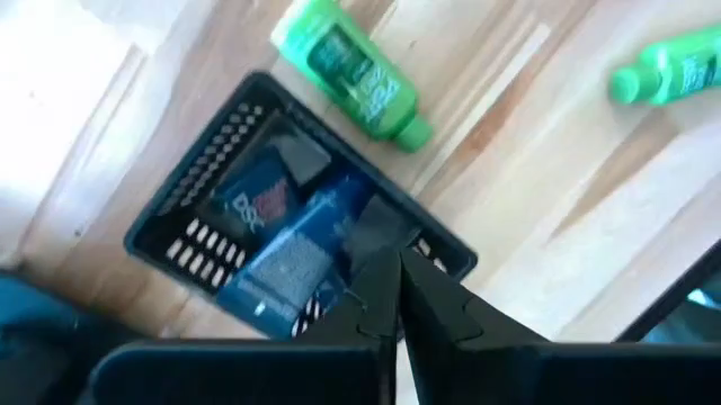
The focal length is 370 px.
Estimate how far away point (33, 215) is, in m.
0.219
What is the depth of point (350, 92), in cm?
19.8
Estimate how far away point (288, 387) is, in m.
0.035
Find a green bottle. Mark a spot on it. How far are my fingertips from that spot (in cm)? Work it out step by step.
Where the fingertips would meet: pixel (396, 269), depth ≈ 11.0 cm
Green bottle: pixel (319, 38), depth ≈ 18.6 cm
Forward = object depth - fingertip depth = 18.6 - 11.0 = 7.6 cm
Right of the fingertips ≈ -3.2 cm
Down from the fingertips ≈ -10.5 cm
Distance = √(forward² + right² + down²) = √(7.6² + (-3.2)² + (-10.5)²) = 13.4 cm
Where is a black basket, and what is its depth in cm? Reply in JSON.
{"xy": [174, 240], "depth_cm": 20.2}
